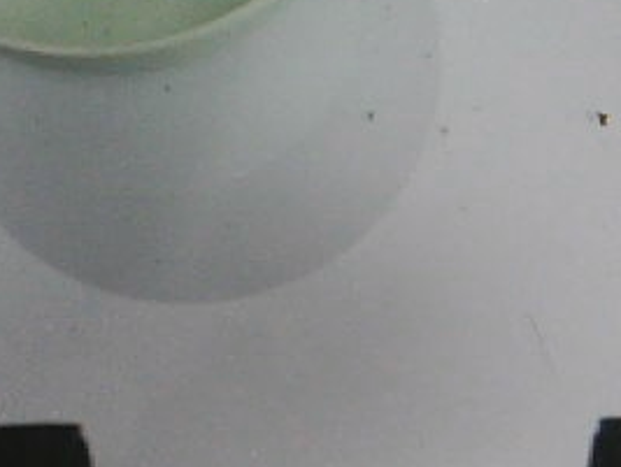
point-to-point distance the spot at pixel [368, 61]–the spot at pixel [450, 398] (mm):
95
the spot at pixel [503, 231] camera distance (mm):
307
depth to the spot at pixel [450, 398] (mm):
297
